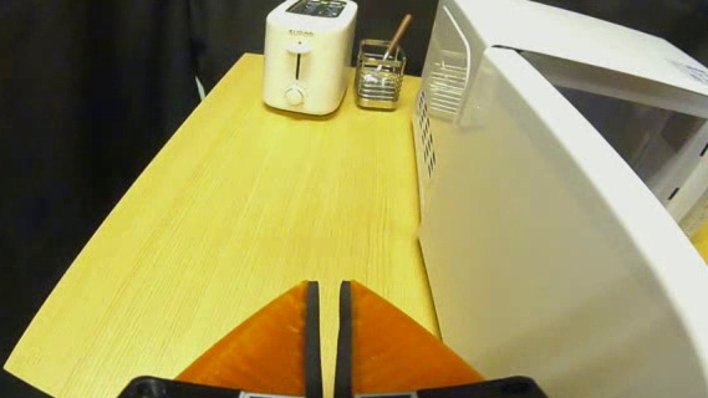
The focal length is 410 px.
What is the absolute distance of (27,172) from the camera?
423 millimetres

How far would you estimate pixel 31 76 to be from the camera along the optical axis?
0.373 m

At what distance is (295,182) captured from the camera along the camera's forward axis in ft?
1.528

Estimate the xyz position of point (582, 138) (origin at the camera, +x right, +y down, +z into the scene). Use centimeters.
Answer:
(11.5, -2.8, 17.4)

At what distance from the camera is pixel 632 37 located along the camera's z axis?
0.387 metres

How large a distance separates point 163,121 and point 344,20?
0.499 meters

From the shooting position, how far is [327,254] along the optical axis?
0.394 m

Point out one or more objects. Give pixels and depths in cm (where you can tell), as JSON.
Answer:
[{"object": "wire holder", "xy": [380, 75]}, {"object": "white toaster", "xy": [309, 54], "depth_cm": 49.5}, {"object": "bench", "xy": [244, 220], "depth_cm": 40.6}, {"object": "microwave door", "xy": [580, 270], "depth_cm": 15.2}]

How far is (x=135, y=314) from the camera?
0.978ft

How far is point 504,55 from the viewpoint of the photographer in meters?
0.254

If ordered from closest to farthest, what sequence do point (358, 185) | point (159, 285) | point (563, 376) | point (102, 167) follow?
point (563, 376), point (159, 285), point (358, 185), point (102, 167)

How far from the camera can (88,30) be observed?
44.3cm

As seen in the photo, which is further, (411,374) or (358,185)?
(358,185)

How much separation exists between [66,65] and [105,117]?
0.182m

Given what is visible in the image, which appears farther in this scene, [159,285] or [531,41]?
[159,285]

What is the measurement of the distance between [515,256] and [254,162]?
354 mm

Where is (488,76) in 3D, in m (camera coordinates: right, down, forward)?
(0.097, -0.094, 0.257)

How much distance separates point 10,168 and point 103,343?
33.0 centimetres
